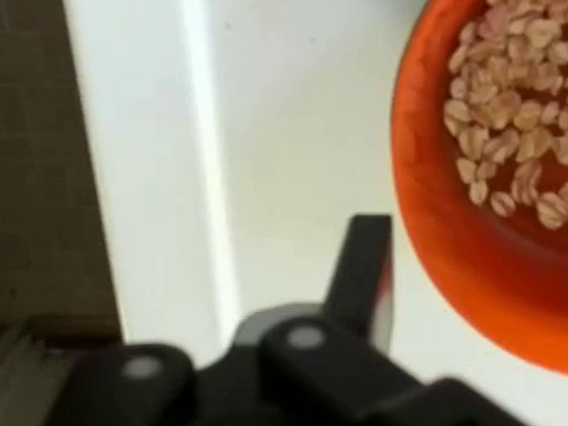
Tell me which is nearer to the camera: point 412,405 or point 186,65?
point 412,405

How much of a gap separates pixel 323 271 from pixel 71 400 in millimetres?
199

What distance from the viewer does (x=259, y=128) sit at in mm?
285

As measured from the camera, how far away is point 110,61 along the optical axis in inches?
11.15

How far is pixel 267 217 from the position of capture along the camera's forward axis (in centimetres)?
29.9

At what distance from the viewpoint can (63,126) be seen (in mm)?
1375

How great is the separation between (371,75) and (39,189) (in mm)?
1222

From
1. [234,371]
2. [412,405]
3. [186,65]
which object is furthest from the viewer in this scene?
[186,65]

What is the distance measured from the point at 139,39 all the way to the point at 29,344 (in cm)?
133.0

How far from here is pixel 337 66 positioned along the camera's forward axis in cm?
27.1

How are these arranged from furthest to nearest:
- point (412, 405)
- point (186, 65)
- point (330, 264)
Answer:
point (330, 264) → point (186, 65) → point (412, 405)

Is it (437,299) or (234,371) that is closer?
(234,371)

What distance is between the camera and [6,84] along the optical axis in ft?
4.466

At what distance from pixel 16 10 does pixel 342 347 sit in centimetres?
127.9

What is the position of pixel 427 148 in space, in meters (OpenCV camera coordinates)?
(0.037, -0.017, 0.236)

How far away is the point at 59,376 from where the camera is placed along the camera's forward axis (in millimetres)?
1501

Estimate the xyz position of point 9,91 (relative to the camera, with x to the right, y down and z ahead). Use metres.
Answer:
(-0.374, -0.172, 1.367)

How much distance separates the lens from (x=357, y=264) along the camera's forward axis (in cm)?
13.7

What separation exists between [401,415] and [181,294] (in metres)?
0.230

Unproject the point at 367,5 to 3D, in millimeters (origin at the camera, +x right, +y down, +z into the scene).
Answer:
(24, -60, 261)

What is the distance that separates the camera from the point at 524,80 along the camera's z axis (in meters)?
0.244
